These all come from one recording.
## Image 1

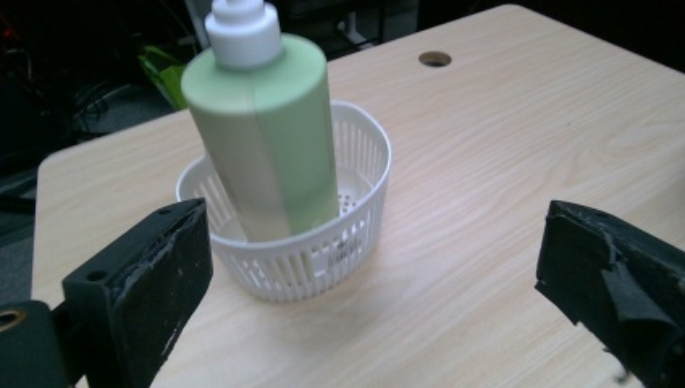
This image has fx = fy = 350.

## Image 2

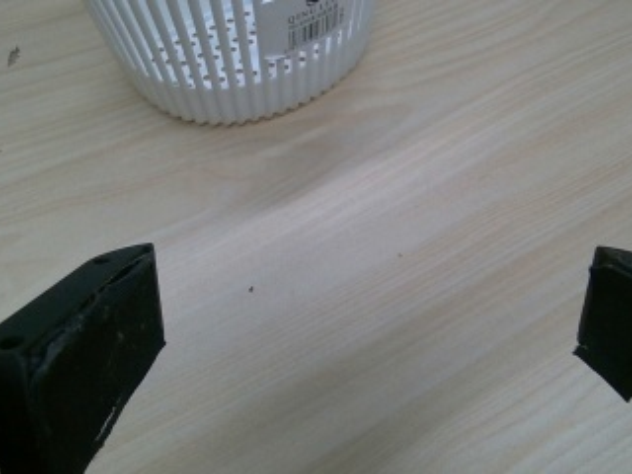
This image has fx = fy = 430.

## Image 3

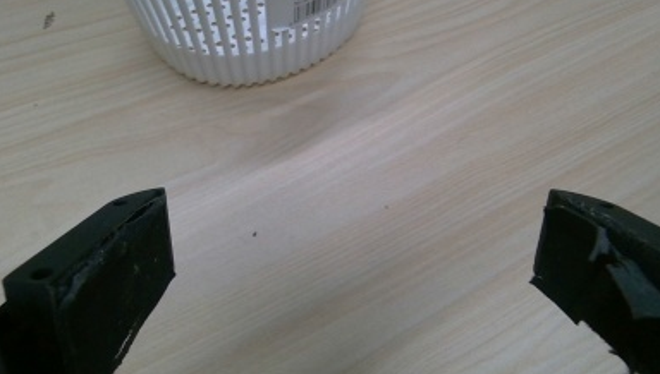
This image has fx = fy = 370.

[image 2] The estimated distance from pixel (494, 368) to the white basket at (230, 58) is eighteen centimetres.
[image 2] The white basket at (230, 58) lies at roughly nineteen centimetres from the camera.
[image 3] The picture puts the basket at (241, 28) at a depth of eighteen centimetres.
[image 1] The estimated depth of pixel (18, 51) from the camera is one hundred forty-three centimetres.
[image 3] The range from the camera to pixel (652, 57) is twenty-seven centimetres.
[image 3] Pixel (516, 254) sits twenty centimetres from the camera.
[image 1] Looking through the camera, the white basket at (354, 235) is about twenty-five centimetres away.
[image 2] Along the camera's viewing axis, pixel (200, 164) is twenty-three centimetres out.
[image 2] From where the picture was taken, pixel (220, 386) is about eighteen centimetres away.
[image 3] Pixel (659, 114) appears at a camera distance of twenty-five centimetres.
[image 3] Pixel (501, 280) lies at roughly nineteen centimetres from the camera.
